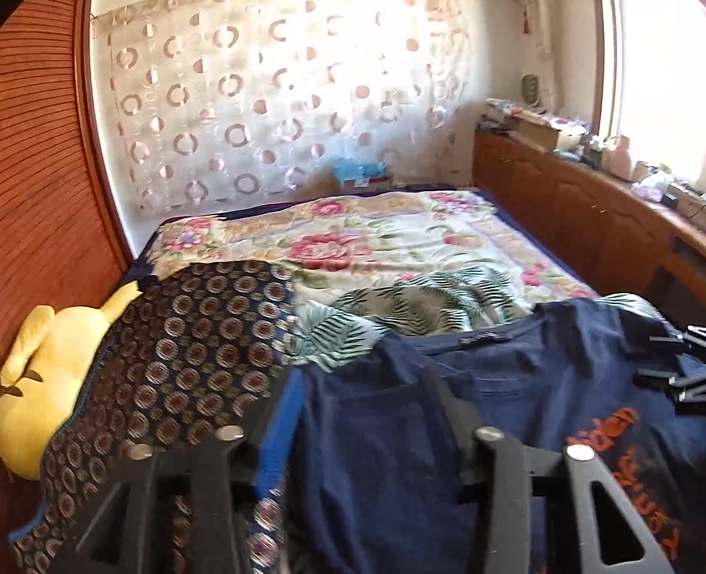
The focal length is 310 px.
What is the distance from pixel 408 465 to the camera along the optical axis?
0.641 feet

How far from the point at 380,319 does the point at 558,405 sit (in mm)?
462

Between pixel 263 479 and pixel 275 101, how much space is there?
6.221 ft

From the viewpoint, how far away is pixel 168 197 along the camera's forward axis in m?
1.672

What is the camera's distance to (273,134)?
1.648 meters

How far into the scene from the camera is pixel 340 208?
4.039 ft

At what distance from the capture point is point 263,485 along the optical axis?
6.2 cm

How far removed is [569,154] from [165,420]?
189.6 cm

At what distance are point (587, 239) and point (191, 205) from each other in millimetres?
2253

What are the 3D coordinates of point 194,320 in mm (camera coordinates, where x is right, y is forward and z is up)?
(-112, 201, -23)

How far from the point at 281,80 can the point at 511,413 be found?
1.873 metres

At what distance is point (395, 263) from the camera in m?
0.903

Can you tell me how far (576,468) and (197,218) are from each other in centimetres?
134.6

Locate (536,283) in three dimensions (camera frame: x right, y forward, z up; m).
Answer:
(0.552, 0.830, 0.015)

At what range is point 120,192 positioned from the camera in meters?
1.542

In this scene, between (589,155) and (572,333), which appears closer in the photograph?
(572,333)

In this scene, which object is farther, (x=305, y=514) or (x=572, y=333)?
(x=572, y=333)

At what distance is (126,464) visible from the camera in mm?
56

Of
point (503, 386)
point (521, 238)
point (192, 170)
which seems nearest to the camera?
point (503, 386)

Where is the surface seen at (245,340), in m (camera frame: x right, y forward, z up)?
(-0.069, 0.191, -0.034)

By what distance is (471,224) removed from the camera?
1.145 metres

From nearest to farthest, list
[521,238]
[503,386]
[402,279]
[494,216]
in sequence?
[503,386]
[402,279]
[521,238]
[494,216]

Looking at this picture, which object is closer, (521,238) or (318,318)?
(318,318)
